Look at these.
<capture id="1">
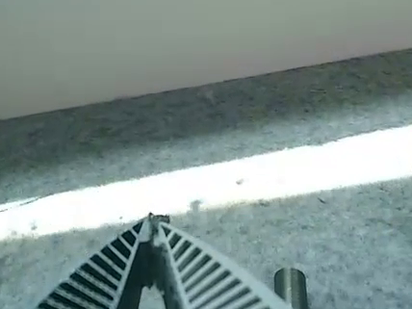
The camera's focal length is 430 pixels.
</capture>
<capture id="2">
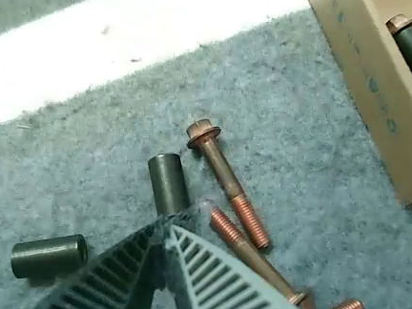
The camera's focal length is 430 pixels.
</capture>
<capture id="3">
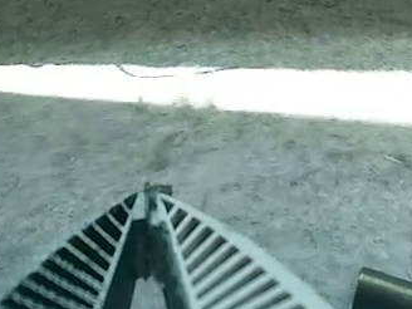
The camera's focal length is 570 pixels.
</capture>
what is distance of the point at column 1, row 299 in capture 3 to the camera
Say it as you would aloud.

Nine centimetres.

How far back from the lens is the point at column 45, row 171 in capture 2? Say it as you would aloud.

Twenty-four centimetres.

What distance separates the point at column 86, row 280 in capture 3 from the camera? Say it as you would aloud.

Ten centimetres.

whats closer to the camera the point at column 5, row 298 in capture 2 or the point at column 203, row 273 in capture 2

The point at column 203, row 273 in capture 2.

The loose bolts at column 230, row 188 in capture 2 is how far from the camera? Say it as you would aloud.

Twenty-three centimetres.

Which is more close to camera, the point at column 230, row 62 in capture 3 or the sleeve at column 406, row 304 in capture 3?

The sleeve at column 406, row 304 in capture 3.

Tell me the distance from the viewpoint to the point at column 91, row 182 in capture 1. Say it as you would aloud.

Thirty-five centimetres.

